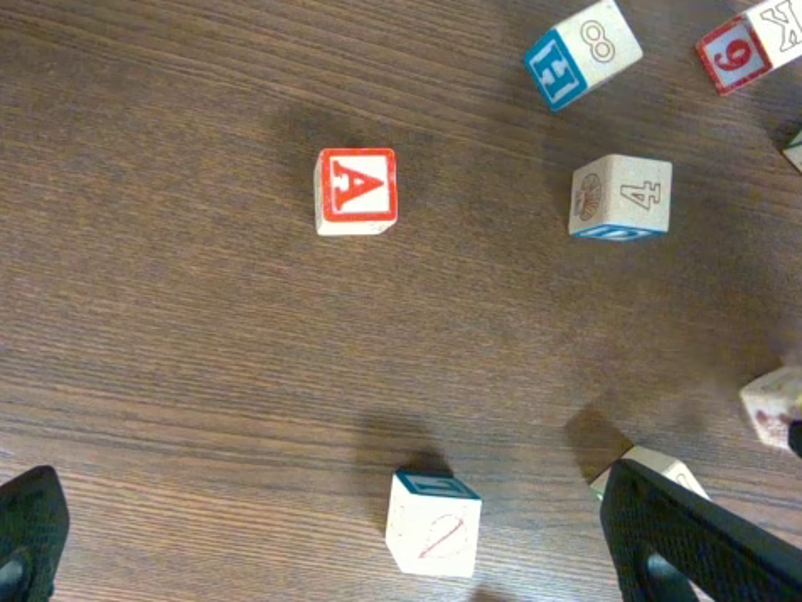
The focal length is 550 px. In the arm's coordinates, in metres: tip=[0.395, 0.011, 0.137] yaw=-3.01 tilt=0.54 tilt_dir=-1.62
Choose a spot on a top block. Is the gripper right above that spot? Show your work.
Top block: pixel (585, 51)
Where the gripper would land: (298, 400)
Offset right in the picture ≈ 0.118 m
Offset up in the picture ≈ 0.150 m
Picture right, in the arm's axes = (cos(yaw), sin(yaw)) = (cos(-3.01), sin(-3.01)) = (-0.991, -0.131)
Picture up, in the arm's axes = (-sin(yaw), cos(yaw)) = (0.131, -0.991)
Move = offset right * picture right + offset up * picture up = 0.118 * (-0.991, -0.131) + 0.150 * (0.131, -0.991) = (-0.097, -0.164) m
Target = tip + move = (0.395, 0.011) + (-0.097, -0.164) = (0.298, -0.153) m
Length of the move = sqrt((-0.097)^2 + (-0.164)^2) = 0.191 m
Lined up (within 0.02 m)? 0.191 >= 0.02, so no
